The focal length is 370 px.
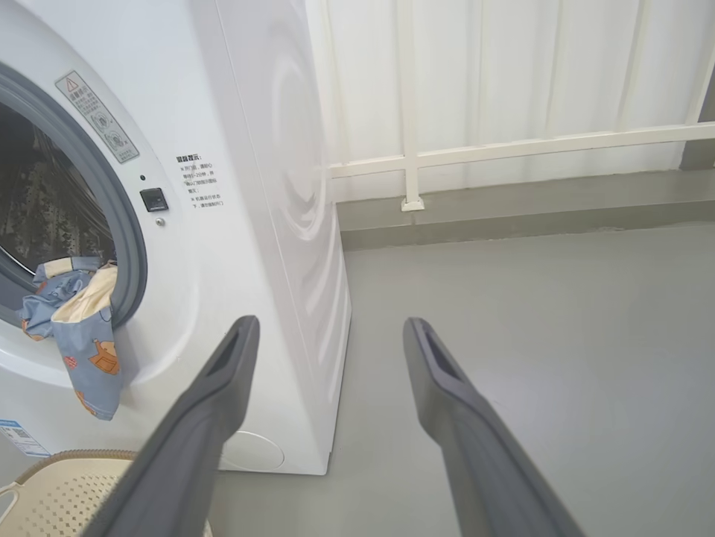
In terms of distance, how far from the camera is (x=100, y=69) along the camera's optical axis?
10.61 inches

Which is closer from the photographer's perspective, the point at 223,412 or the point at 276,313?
the point at 223,412

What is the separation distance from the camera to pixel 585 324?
0.799m

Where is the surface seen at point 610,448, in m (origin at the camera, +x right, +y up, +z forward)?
(0.382, -0.272, 0.556)

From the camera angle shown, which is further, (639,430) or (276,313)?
(639,430)

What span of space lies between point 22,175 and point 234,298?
1.324 ft

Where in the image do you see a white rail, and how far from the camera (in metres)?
[515,149], 1.193 metres

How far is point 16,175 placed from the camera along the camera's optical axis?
47.2 centimetres

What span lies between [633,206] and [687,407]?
0.667m

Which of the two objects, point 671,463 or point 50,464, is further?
point 671,463

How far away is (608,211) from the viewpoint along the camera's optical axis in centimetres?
109.8

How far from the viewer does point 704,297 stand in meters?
0.829

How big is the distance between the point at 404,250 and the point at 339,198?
1.146 ft

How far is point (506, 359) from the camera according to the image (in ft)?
2.429

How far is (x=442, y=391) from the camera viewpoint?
81 millimetres

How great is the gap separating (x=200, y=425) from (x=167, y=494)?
1.5 cm

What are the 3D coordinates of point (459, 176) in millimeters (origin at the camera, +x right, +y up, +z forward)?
(350, 317, 1327)

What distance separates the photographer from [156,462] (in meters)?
0.057
